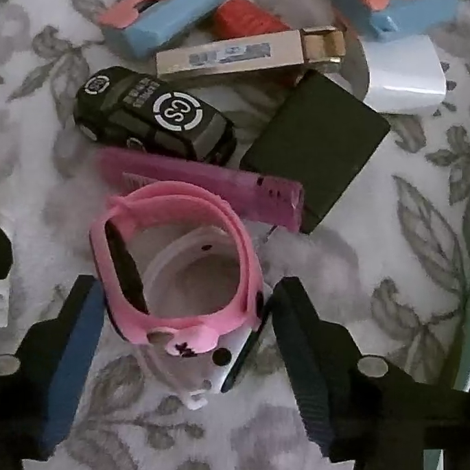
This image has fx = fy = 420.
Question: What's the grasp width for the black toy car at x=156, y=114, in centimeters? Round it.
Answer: approx. 3 centimeters

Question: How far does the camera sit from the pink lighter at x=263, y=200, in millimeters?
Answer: approx. 139 millimeters

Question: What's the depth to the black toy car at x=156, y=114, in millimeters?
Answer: approx. 159 millimeters

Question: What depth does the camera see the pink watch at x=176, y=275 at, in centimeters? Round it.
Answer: approx. 14 centimeters

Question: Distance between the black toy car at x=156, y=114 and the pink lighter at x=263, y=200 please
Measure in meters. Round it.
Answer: approx. 0.05 meters

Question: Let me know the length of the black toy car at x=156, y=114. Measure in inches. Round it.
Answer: approx. 3 inches

